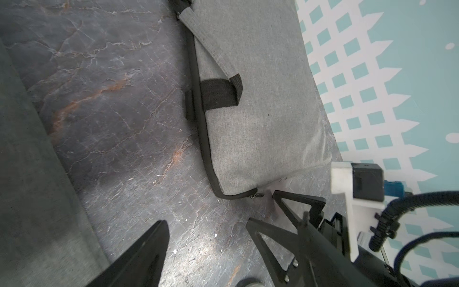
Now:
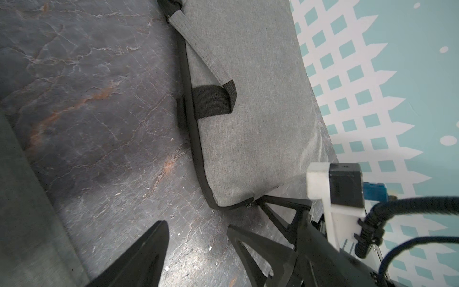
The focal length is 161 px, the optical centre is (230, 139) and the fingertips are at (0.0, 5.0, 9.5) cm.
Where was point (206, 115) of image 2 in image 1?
[213, 107]
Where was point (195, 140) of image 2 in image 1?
[203, 130]
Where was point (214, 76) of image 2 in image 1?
[221, 70]
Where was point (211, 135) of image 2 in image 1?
[218, 126]
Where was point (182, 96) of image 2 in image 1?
[190, 89]
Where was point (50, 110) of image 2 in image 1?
[70, 99]
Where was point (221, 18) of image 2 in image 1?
[228, 15]
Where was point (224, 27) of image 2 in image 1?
[231, 24]
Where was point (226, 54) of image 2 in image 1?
[233, 50]
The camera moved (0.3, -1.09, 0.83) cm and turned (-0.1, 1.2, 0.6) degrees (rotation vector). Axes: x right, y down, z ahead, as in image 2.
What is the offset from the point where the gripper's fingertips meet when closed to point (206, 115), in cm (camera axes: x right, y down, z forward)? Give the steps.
Same point in image 1: (213, 107)
Lens distortion: small
With the camera's turn undone = (213, 107) rotated by (0.1, -1.2, -0.6) degrees = (209, 107)
Disparity in y = 107 - 115 = -8 px, too small to triangulate
Depth ≈ 19.5 cm
Right of the camera = (x - centre x) × depth / focal length = (206 - 230) × 19.5 / 161 = -2.9 cm
Down from the camera = (y - centre y) × depth / focal length = (115 - 139) × 19.5 / 161 = -2.9 cm
From the fingertips = (right, down, depth) - fingertips = (-2.9, -2.9, 19.5) - (0.0, 5.0, 9.5) = (-2.9, -7.9, 10.0) cm
If I closed now, would that point be between the fingertips? no
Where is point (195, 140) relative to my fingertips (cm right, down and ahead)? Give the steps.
Same point in image 1: (203, 130)
Lens distortion: small, but non-square pixels can throw off triangulation
Depth ≈ 19.0 cm
Right of the camera = (x - centre x) × depth / focal length = (195 - 230) × 19.0 / 161 = -4.1 cm
Down from the camera = (y - centre y) × depth / focal length = (140 - 139) × 19.0 / 161 = 0.1 cm
From the fingertips = (right, down, depth) - fingertips = (-4.1, 0.1, 19.0) - (0.0, 5.0, 9.5) = (-4.1, -4.9, 9.5) cm
If I closed now, would that point be between the fingertips? no
